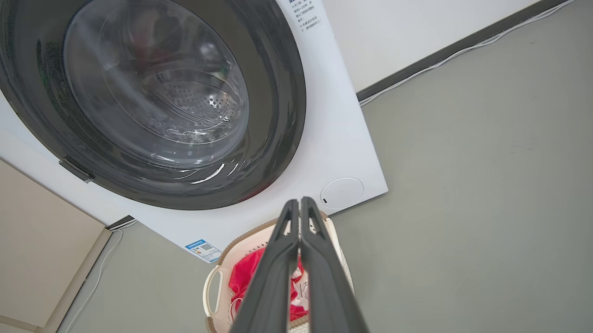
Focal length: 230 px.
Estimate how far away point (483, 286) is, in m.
0.410
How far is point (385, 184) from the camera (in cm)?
64.4
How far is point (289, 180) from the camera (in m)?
0.580
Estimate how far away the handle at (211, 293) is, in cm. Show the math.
Actual span ≈ 11.8 cm
Endpoints: (207, 316), (217, 265)
Span in pixels = √((217 − 207)² + (316 − 265)²) = 52 px
Depth = focal length × actual span / span in pixels = 230 × 11.8 / 52 = 52.2 cm
